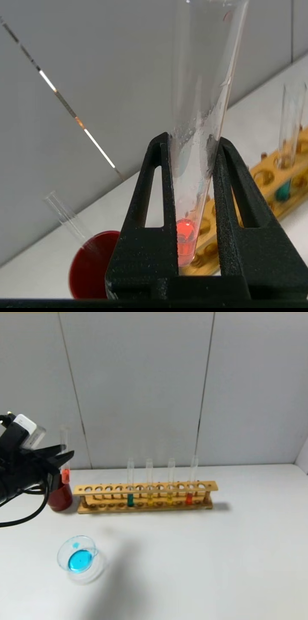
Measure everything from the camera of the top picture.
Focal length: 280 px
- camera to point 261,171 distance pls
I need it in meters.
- Approx. 0.304 meters.
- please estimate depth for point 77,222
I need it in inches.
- Approx. 18.7 inches.
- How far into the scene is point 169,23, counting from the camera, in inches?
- Approx. 14.8 inches.
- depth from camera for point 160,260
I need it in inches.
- Approx. 2.9 inches.
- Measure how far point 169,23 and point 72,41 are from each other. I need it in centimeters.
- Approx. 13.4 centimeters.
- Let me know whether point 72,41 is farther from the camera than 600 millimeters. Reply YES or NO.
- NO.
